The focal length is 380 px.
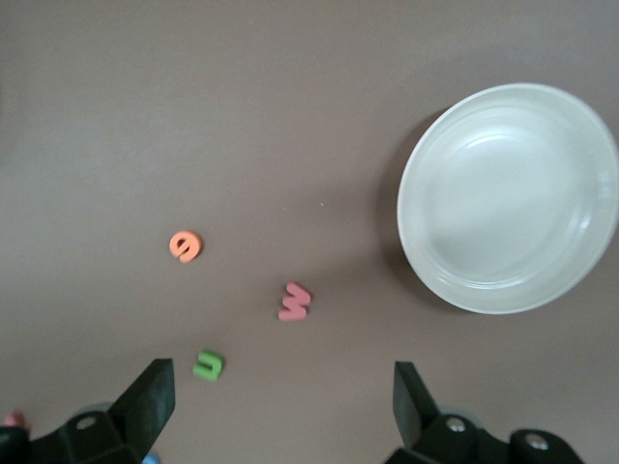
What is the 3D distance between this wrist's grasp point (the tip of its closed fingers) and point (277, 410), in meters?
0.24

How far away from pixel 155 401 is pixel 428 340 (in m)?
0.29

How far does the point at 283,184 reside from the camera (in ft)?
1.08

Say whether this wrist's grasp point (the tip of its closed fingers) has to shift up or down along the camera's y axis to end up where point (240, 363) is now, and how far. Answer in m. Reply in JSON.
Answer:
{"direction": "down", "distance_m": 0.066}

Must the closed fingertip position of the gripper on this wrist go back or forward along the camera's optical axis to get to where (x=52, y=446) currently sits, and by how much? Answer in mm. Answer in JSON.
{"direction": "back", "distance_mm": 63}

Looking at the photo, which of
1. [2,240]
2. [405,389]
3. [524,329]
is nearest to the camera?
[405,389]

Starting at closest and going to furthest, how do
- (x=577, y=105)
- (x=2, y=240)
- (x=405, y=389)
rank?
(x=405, y=389)
(x=577, y=105)
(x=2, y=240)

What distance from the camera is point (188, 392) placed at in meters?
0.36

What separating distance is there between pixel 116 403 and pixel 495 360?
36.3cm

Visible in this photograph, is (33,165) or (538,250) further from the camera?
(538,250)

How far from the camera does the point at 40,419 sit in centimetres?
36.1

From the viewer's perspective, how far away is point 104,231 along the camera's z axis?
1.082 feet

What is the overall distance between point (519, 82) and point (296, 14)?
20.1 centimetres

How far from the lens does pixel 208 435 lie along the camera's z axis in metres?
0.37

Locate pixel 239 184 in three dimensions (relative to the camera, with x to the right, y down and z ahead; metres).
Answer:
(-0.064, -0.043, 0.328)

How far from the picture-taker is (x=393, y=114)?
1.059ft

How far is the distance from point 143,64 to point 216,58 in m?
0.06

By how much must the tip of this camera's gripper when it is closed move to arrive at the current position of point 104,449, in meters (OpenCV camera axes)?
(-0.042, -0.004, -0.069)

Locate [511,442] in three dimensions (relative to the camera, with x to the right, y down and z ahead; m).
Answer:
(0.053, 0.055, 0.098)

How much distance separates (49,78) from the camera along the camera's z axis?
12.02 inches

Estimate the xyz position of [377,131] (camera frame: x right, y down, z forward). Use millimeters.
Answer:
(57, -88, 325)

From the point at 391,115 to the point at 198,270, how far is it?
219 millimetres

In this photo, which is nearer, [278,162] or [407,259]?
[278,162]

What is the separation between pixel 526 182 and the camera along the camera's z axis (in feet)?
1.10

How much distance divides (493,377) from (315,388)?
0.18 meters

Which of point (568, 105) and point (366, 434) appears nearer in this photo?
point (568, 105)

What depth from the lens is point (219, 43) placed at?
306mm
